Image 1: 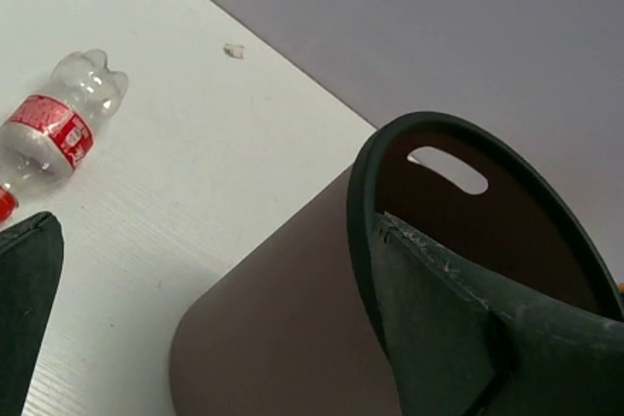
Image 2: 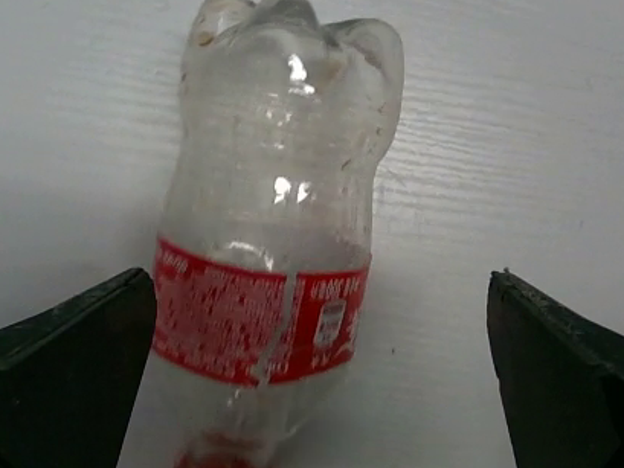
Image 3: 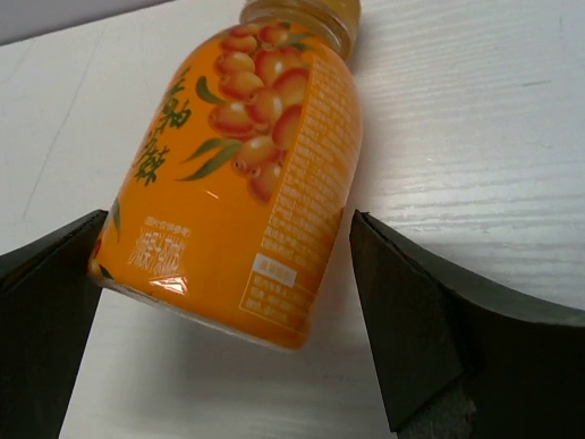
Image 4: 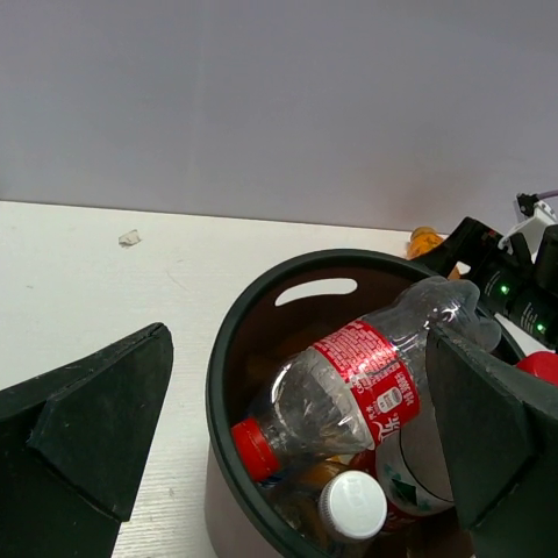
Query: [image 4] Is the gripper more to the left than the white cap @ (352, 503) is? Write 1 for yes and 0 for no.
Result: 1
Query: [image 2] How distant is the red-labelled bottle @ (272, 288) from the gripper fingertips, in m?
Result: Approx. 0.011 metres
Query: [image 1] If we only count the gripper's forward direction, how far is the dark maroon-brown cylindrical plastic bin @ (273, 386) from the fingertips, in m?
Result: Approx. 0.014 metres
